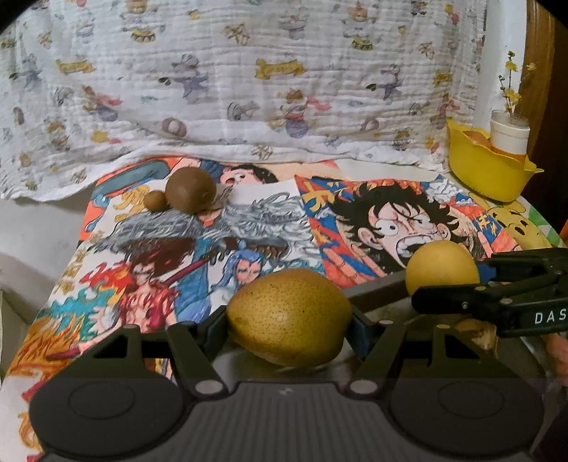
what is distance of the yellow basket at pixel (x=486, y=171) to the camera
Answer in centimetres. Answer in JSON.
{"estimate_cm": 34.2}
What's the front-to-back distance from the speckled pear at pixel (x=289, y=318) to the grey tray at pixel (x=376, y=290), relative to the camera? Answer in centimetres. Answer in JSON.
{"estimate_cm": 9.0}
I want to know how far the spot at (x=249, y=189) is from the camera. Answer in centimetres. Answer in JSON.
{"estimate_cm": 33.9}
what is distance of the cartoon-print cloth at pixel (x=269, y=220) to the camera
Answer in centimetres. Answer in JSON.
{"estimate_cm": 28.9}
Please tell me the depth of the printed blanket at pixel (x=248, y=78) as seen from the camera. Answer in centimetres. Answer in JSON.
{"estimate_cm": 30.9}
